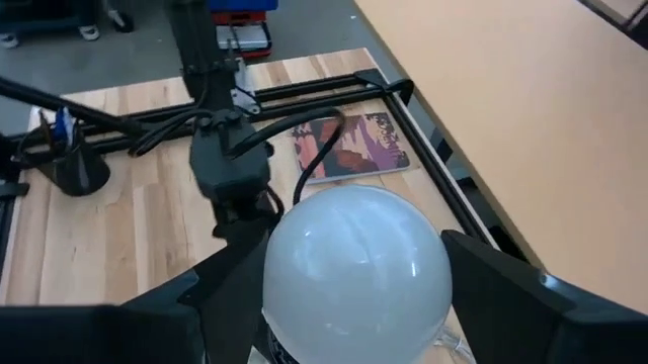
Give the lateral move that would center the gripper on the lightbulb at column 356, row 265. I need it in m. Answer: 0.002 meters to the left
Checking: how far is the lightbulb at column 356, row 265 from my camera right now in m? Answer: ~0.090 meters
